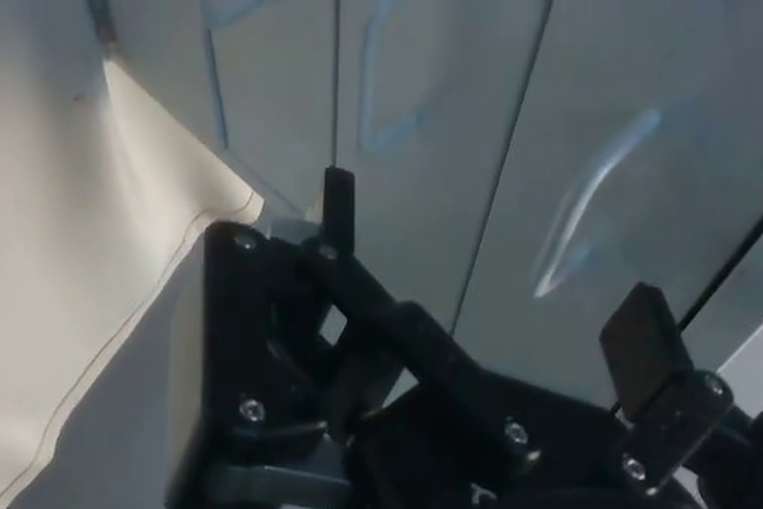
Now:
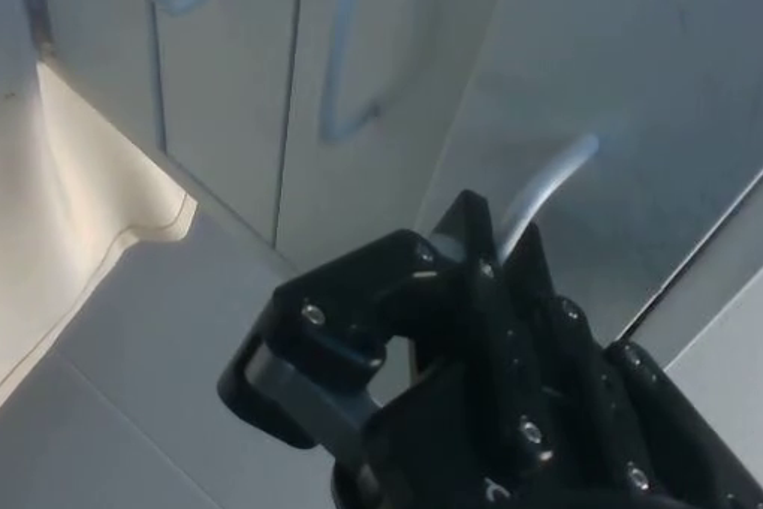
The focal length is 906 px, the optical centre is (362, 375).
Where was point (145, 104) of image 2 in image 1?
[205, 101]
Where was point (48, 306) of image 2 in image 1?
[129, 291]
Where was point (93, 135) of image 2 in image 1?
[162, 127]
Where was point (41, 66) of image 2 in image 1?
[107, 63]
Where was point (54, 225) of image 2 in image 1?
[129, 215]
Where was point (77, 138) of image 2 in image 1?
[146, 131]
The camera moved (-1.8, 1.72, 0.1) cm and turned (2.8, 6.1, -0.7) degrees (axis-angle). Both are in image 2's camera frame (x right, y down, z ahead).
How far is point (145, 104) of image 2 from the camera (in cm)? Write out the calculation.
Match in image 1: (205, 101)
Lens distortion: small
Without the rotation = (205, 101) rotated by (-2.8, -6.1, 0.7) degrees = (109, 140)
Disparity in x = 109 - 145 = -36 px
Pixels from centre = 109 - 362 = -253 px
Depth = (focal length * move right - pixels from centre * move ahead) / disparity = (906 * (-1.8) - (-253) * 0.1) / (-36) = (-1630.8 - (-25.3)) / (-36) = -1605.5 / (-36) = 44.6 cm
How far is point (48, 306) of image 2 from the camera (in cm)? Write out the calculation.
Match in image 1: (129, 291)
Lens distortion: small
Without the rotation = (129, 291) rotated by (-2.8, -6.1, 0.7) degrees = (25, 330)
Disparity in y = 330 - 306 = 24 px
Pixels from centre = 330 - 375 = -45 px
Depth = (focal length * move down - pixels from centre * move ahead) / disparity = (906 * 1.72 - (-45) * 0.1) / 24 = (1558.32 - (-4.5)) / 24 = 1562.82 / 24 = 65.1 cm
